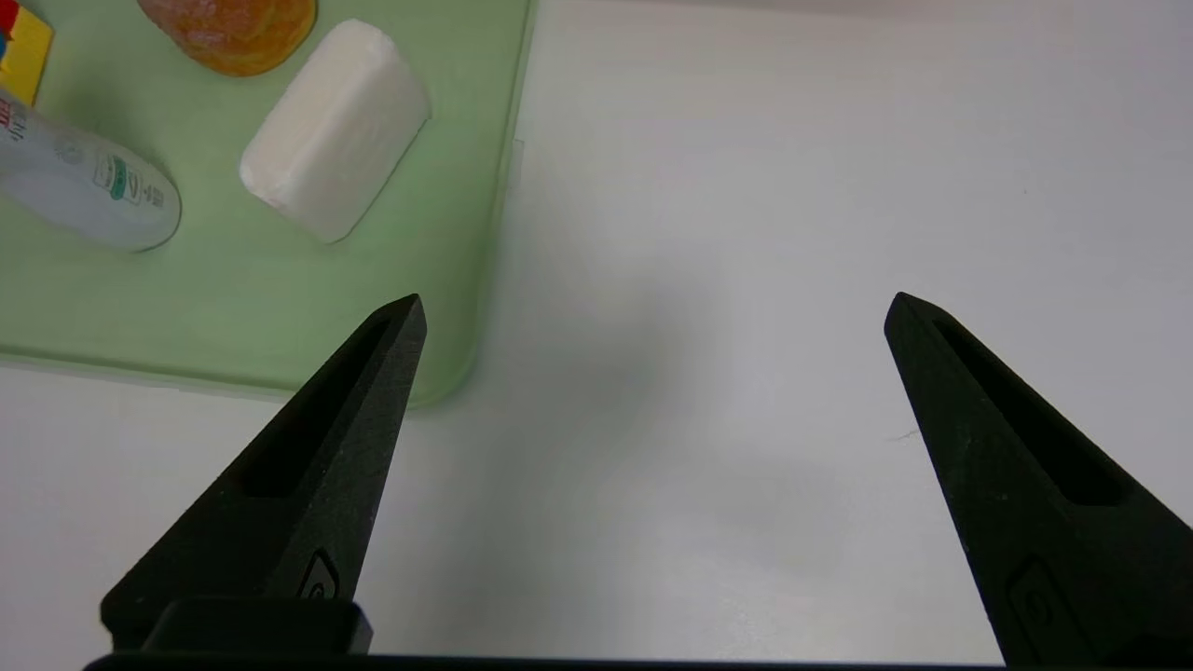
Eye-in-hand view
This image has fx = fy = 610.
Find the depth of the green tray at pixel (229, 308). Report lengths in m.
~0.289 meters
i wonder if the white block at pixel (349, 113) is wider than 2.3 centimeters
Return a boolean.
true
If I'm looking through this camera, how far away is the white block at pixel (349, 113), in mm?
~245 millimeters
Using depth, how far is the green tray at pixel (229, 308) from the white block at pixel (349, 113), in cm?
~11.7 centimeters
